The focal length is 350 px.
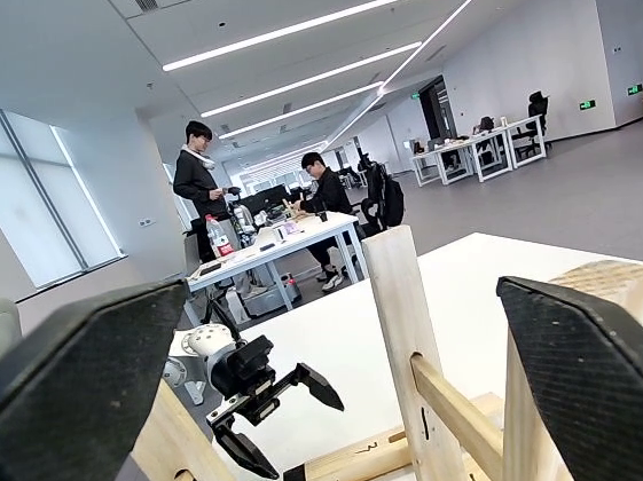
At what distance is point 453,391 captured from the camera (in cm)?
20.2

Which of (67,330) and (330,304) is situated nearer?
(67,330)

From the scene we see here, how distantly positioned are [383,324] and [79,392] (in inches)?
8.12

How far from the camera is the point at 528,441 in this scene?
0.116m

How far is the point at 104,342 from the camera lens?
0.214ft

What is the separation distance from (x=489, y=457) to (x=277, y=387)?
0.270 m

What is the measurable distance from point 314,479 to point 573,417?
0.337m

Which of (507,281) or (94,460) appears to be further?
(507,281)

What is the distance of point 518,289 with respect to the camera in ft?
0.280

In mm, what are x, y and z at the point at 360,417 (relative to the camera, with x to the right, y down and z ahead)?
(49, 225, 423)

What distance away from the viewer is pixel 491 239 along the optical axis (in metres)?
0.835

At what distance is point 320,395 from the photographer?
372 mm

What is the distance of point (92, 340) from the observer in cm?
6.2

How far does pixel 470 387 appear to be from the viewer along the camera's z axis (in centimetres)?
39.7

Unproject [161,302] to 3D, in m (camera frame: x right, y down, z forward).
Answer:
(-0.039, 0.015, 0.085)

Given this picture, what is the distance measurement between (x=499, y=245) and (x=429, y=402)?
0.656 metres

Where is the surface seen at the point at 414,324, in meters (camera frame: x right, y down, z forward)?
(0.066, 0.060, 0.239)

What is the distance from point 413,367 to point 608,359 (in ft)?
0.638

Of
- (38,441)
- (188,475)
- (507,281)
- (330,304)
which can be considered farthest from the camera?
(330,304)

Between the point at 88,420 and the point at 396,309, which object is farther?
the point at 396,309

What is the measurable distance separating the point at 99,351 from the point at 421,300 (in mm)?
211

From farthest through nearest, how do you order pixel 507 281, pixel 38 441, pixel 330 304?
pixel 330 304 → pixel 507 281 → pixel 38 441

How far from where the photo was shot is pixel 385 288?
0.239m
